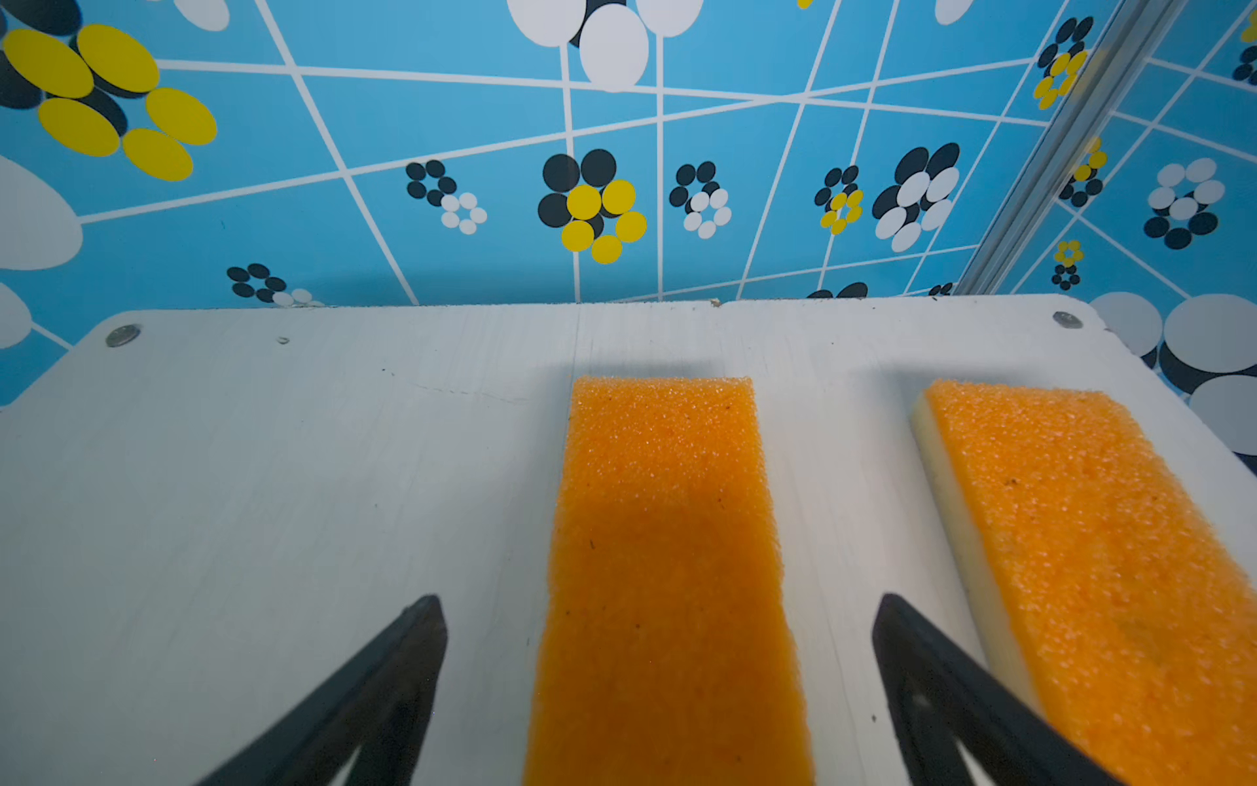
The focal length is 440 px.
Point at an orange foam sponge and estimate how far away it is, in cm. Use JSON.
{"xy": [670, 694], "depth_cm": 10.9}
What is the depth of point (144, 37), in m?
0.26
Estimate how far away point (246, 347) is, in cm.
20.9
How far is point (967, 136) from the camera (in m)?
0.51
